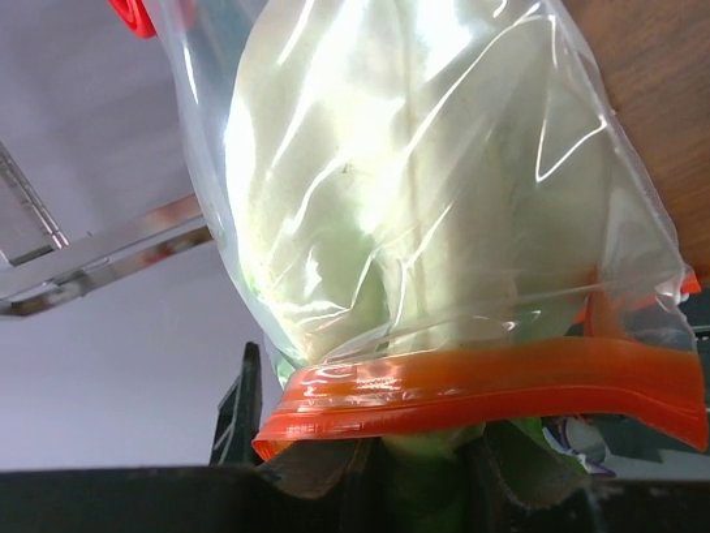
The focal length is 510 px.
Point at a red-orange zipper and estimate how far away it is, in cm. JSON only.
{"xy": [495, 385], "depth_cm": 9.3}
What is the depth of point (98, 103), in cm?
66.5
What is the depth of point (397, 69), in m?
0.104
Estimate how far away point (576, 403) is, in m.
0.097
